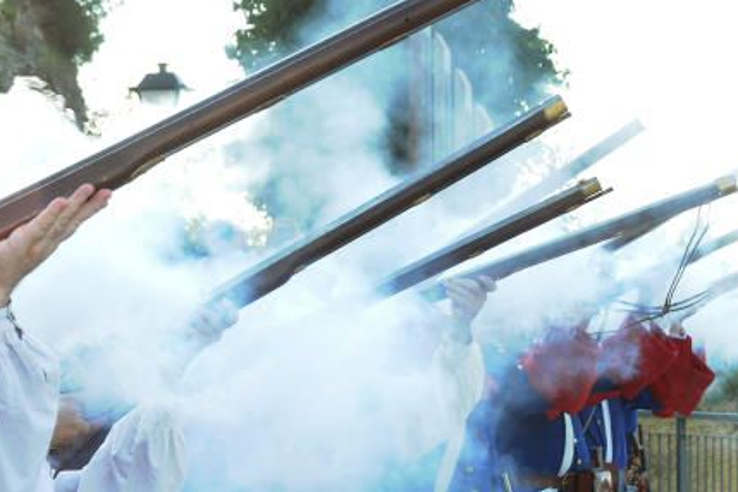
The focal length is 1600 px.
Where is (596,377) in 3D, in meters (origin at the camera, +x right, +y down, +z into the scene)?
(0.89, 0.52, 6.30)

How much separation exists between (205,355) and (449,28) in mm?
5800

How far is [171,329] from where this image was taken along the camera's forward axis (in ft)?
11.7

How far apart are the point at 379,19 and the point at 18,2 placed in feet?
8.34

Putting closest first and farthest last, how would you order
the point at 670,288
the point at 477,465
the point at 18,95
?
the point at 18,95 → the point at 477,465 → the point at 670,288

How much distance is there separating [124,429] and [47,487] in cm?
56

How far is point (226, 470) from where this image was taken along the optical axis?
12.8 ft

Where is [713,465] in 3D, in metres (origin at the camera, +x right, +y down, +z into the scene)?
(2.47, 1.58, 11.50)

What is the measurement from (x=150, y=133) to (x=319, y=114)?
12.8ft

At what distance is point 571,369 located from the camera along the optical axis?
610cm

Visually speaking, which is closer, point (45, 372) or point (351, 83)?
point (45, 372)

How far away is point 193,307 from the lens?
363 cm

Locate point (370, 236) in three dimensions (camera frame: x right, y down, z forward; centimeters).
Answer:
(1, -3, 547)

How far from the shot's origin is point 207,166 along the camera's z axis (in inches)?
203

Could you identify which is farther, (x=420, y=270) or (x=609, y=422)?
(x=609, y=422)

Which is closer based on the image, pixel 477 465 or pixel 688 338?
pixel 477 465

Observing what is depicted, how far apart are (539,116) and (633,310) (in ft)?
9.13

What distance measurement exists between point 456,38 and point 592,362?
157 inches

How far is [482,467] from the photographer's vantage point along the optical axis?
5.62 meters

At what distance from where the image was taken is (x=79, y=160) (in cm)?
267

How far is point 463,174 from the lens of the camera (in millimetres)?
4244

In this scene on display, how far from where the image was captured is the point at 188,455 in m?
3.35

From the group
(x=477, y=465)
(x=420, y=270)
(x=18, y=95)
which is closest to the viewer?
(x=18, y=95)
